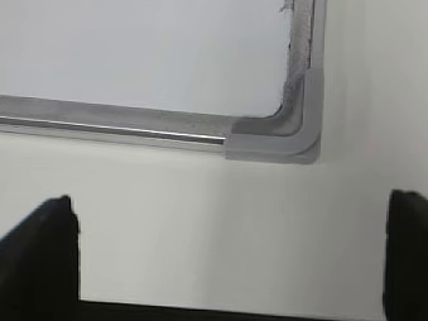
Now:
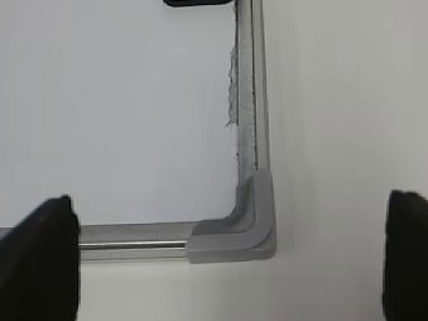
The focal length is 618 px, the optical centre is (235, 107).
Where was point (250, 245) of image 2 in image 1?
[293, 152]
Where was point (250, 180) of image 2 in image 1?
[301, 78]
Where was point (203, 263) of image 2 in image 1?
[240, 160]
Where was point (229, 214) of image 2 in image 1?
[273, 113]
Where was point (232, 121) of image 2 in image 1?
[287, 6]
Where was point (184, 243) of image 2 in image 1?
[223, 140]
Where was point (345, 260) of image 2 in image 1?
[392, 178]
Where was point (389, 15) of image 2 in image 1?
out of view
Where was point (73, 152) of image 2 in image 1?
[108, 20]
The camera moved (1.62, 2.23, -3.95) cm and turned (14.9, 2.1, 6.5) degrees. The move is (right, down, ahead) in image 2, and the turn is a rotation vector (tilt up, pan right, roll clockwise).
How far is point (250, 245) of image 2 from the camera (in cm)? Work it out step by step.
Same point in image 1: (293, 152)
Lens distortion: small
Without the rotation = (293, 152) rotated by (-14.9, -2.1, -6.5) degrees = (287, 314)
Parallax in y = 314 - 245 = 69 px
Pixels from centre = 314 - 107 = 207 px
Depth = (focal length * move down - pixels from centre * move ahead) / parallax = (618 * 2.23 - 207 * (-3.95)) / 69 = (1378.14 - (-817.65)) / 69 = 2195.79 / 69 = 31.8 cm
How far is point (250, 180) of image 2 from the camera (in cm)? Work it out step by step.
Same point in image 1: (301, 78)
Lens distortion: small
Without the rotation = (301, 78) rotated by (-14.9, -2.1, -6.5) degrees = (285, 234)
Parallax in y = 234 - 180 = 54 px
Pixels from centre = 234 - 107 = 127 px
Depth = (focal length * move down - pixels from centre * move ahead) / parallax = (618 * 2.23 - 127 * (-3.95)) / 54 = (1378.14 - (-501.65)) / 54 = 1879.79 / 54 = 34.8 cm
